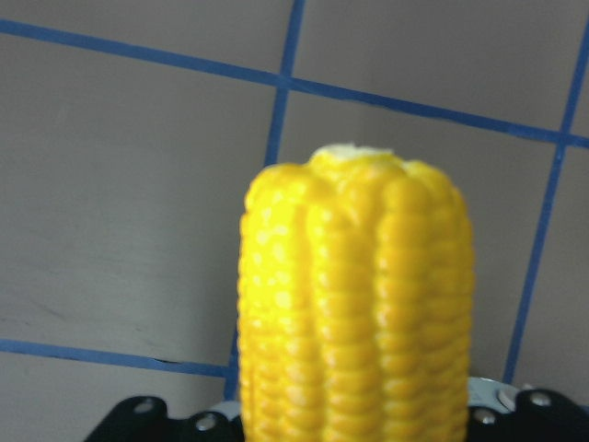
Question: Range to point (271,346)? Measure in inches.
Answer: 3.6

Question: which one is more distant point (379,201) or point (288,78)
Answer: point (288,78)

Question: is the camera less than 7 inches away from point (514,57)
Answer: No

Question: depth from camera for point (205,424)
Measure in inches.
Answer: 4.2

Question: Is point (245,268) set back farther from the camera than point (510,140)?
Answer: No

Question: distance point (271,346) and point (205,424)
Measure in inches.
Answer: 1.3

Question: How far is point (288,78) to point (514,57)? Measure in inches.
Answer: 7.4

